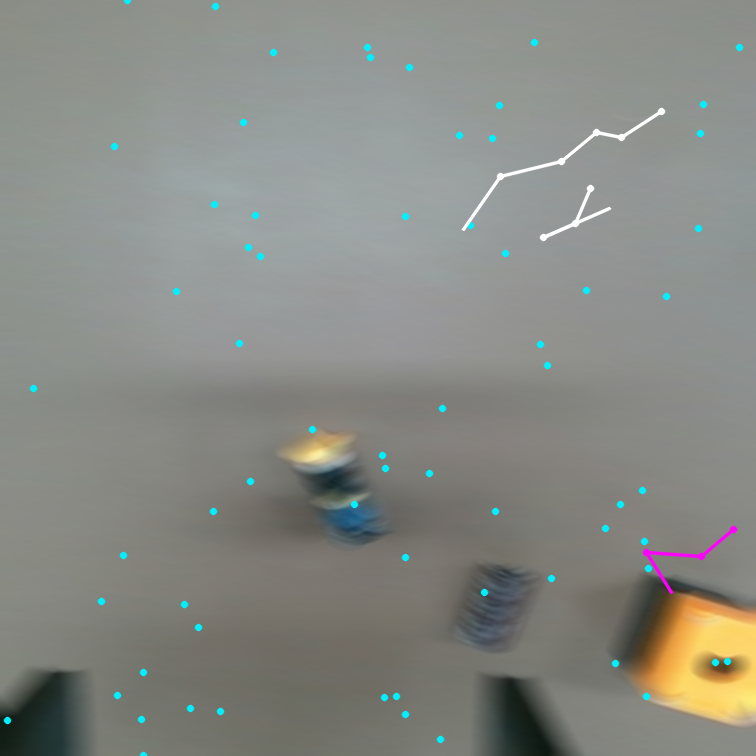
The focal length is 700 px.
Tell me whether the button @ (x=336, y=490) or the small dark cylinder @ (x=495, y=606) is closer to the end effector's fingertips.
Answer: The button is closer.
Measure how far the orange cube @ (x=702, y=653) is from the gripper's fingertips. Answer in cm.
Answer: About 43.7 cm straight-line.
